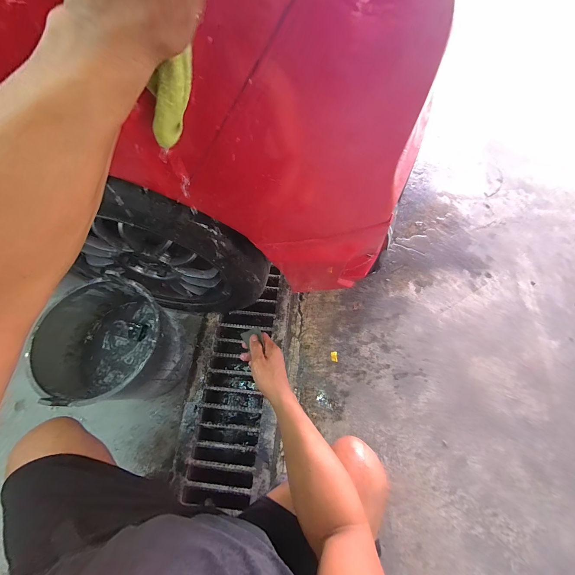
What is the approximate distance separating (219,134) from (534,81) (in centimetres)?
176.4

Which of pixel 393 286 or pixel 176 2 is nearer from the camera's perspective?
pixel 176 2

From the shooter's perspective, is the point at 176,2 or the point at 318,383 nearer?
the point at 176,2

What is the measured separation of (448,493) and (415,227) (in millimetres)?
831

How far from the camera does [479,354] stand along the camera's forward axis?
0.784 metres

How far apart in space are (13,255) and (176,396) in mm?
768

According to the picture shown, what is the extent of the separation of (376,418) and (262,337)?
1.560 feet

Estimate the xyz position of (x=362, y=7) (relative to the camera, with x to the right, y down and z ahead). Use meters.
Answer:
(0.143, -0.533, 0.500)

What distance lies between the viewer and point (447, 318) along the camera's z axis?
2.779 ft

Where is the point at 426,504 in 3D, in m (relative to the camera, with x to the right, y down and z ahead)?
(0.358, 0.559, 0.675)

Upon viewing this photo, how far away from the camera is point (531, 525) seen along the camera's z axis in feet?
2.126

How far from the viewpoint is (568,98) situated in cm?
125.1

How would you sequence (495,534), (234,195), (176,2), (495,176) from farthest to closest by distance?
(495,176), (495,534), (234,195), (176,2)

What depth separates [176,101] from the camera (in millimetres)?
246

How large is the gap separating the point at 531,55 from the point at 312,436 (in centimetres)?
210.8

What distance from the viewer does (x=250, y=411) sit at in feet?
3.031

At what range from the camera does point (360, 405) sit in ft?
2.545

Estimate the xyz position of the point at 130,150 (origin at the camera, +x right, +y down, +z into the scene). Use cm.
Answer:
(-18.1, -15.8, 30.4)

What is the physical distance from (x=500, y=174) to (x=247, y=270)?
1160 mm

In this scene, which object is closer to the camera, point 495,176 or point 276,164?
point 276,164

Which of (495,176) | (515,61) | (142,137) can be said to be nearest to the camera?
(142,137)

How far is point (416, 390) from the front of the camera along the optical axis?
0.779 m

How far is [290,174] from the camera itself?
2.011 feet
